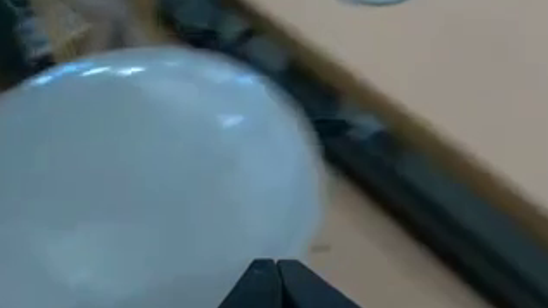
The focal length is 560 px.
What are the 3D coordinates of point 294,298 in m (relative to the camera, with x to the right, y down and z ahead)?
(0.003, 0.022, 0.085)

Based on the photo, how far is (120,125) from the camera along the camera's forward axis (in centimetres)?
15.3

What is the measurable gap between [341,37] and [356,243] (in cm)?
19.8

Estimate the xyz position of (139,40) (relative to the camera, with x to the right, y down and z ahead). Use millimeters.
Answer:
(-97, -81, 401)

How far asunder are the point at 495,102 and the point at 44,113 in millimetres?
330

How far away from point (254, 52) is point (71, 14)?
13.3cm

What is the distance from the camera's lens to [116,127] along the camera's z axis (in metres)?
0.153

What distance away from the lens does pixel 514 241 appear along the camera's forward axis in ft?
1.053

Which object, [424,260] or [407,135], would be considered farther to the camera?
[407,135]

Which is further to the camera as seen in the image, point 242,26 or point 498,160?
point 242,26

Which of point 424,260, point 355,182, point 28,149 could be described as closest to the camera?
point 28,149

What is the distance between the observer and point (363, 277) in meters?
0.307

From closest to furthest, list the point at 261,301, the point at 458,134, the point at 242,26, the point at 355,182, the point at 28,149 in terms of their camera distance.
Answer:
the point at 261,301 → the point at 28,149 → the point at 355,182 → the point at 458,134 → the point at 242,26

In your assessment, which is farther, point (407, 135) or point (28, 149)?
point (407, 135)

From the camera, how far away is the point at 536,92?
1.342 ft

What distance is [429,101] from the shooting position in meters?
0.405

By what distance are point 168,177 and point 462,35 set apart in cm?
36.9

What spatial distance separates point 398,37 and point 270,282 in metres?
0.395

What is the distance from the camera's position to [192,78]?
0.526 ft

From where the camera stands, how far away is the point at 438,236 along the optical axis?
310mm

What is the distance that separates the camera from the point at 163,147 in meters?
0.150

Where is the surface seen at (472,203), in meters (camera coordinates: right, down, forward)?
(0.119, 0.030, 0.350)

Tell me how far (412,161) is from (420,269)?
8.2 centimetres
